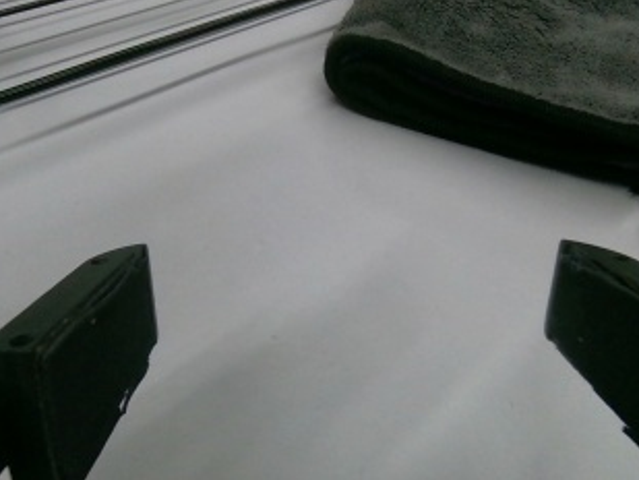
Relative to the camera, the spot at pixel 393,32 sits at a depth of 18.5 centimeters.
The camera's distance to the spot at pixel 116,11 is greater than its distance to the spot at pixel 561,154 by 3.8 centimeters.
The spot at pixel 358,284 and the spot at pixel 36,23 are 19.4 centimeters apart.
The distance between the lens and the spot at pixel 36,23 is 20.4 centimeters.
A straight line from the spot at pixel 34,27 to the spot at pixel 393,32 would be 16.5 centimeters long.
